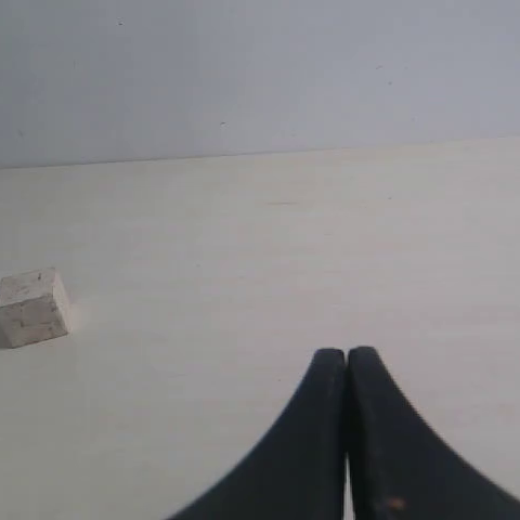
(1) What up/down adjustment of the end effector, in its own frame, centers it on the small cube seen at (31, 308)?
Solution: 10.9 cm down
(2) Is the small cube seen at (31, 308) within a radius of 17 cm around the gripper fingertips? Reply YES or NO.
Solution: NO
